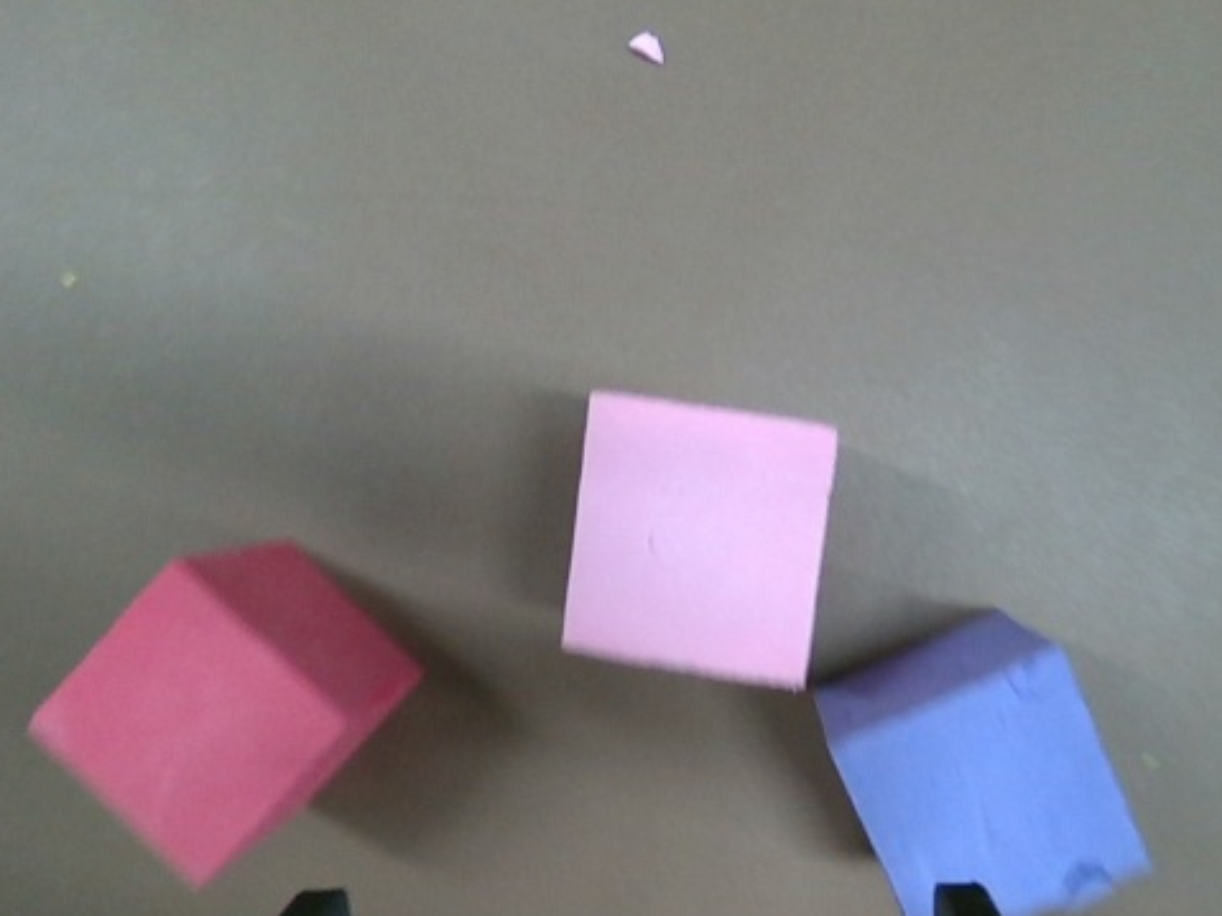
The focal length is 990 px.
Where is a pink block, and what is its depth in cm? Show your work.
Pixel: (241, 677)
Edge pixels: (115, 813), (329, 584)
Apparent size = sqrt((329 - 115)^2 + (813 - 584)^2) = 313 px
True size: about 8.1 cm
Distance = focal length * true size / apparent size = 990 * 8.1 / 313 = 25.6 cm
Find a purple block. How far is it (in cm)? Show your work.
Pixel: (968, 753)
Edge pixels: (867, 831), (1095, 734)
Apparent size = sqrt((1095 - 867)^2 + (831 - 734)^2) = 248 px
True size: about 6.0 cm
Distance = focal length * true size / apparent size = 990 * 6.0 / 248 = 24.0 cm
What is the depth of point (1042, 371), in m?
0.288
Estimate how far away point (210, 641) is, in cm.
24.2
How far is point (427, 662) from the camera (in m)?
0.302
